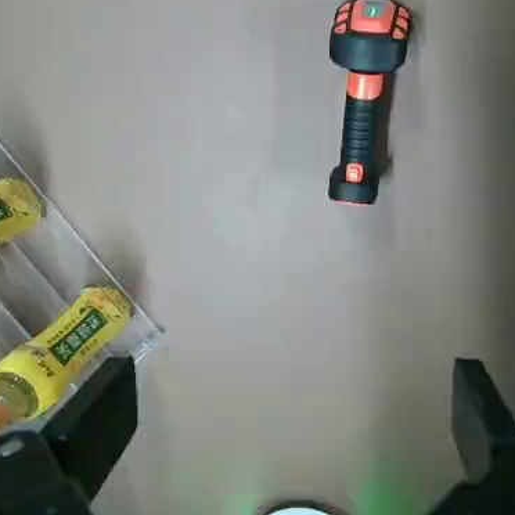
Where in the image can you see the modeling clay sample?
no modeling clay sample in this image

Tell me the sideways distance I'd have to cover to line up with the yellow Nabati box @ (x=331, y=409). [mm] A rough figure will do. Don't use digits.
can't see any yellow Nabati box

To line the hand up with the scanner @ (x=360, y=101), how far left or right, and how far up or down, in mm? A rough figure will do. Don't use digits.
right by thirty-three millimetres and up by eighty-nine millimetres

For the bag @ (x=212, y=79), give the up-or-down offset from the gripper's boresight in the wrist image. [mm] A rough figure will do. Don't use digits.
not in this picture

